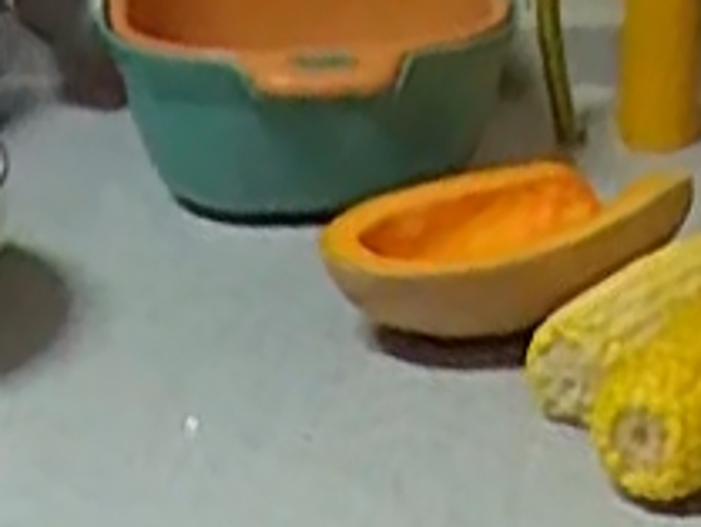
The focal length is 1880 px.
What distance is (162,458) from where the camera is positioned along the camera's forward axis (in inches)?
35.93

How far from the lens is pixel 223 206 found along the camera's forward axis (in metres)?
1.115

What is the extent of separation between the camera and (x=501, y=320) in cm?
90.5

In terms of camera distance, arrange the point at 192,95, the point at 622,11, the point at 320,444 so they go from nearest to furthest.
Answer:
the point at 320,444 < the point at 192,95 < the point at 622,11

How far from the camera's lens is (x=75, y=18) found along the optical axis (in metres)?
1.351

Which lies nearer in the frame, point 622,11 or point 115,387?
point 115,387

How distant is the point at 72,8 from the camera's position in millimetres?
1365

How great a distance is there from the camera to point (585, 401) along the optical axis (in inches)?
34.36

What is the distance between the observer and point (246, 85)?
1.092 meters

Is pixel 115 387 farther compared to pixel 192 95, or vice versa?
pixel 192 95

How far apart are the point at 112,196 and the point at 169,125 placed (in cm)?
21.3

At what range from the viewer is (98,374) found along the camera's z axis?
0.968 m

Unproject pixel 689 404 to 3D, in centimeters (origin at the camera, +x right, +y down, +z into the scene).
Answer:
(14.0, 5.8, 78.1)

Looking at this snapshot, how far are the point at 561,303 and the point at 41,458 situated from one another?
0.254 metres

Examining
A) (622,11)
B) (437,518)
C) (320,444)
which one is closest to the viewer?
(437,518)

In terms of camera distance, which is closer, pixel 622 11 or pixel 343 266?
pixel 343 266

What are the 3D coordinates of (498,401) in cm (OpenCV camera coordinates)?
(7.1, 6.6, 91.0)

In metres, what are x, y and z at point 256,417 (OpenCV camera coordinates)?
(-0.048, 0.078, 0.956)

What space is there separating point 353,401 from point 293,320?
7.1 centimetres

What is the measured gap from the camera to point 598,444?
835 mm

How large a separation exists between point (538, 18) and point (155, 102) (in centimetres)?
36.4

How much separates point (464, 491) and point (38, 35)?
0.649 m

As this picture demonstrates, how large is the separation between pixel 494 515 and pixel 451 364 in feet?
0.394
